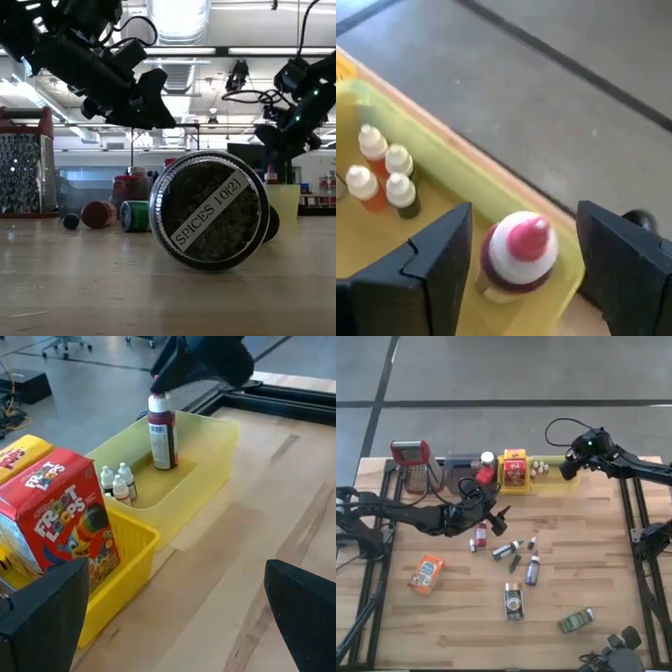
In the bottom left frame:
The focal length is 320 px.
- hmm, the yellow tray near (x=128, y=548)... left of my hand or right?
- left
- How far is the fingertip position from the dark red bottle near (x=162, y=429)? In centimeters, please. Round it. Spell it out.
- thirty-one centimetres
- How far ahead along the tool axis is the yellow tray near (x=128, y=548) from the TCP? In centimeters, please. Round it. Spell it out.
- seventeen centimetres
